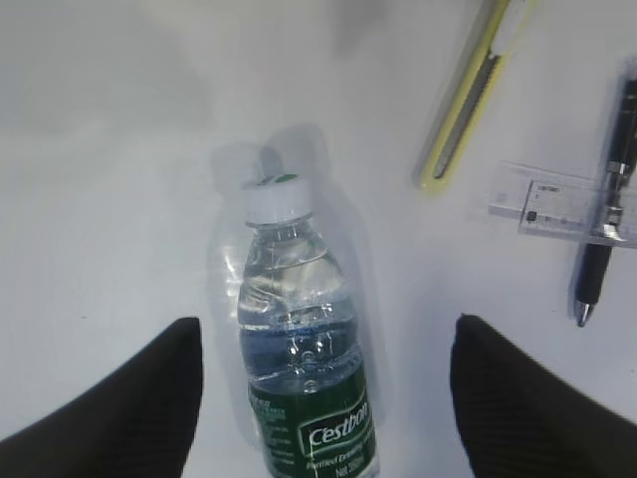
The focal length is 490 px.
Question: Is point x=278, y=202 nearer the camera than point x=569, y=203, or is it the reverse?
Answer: Point x=278, y=202

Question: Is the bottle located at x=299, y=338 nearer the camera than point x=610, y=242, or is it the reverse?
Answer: The bottle located at x=299, y=338

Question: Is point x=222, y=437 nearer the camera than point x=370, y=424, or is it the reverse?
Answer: Point x=370, y=424

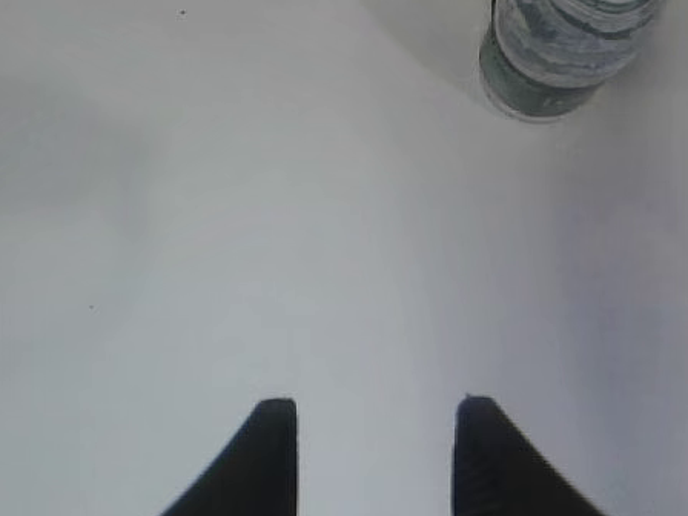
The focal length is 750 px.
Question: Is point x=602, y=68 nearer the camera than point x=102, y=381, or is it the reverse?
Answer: Point x=602, y=68

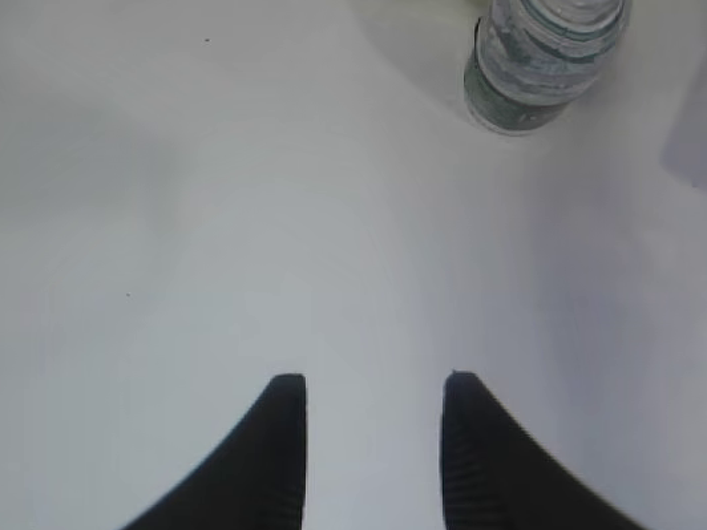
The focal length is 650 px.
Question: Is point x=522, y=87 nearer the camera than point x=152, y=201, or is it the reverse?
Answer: Point x=522, y=87

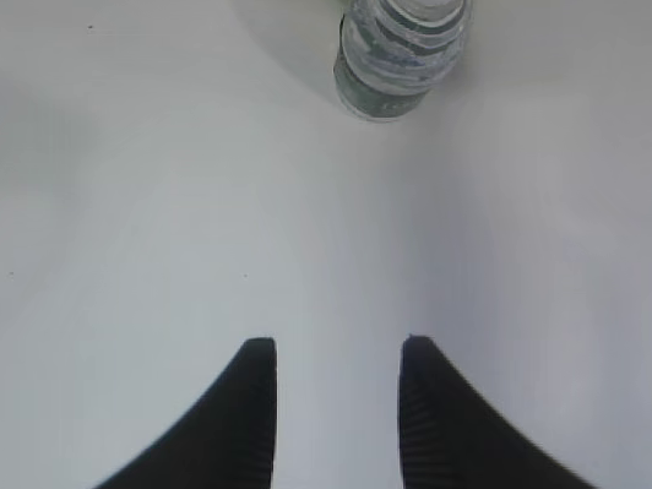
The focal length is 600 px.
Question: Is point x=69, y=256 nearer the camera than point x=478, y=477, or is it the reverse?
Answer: Point x=478, y=477

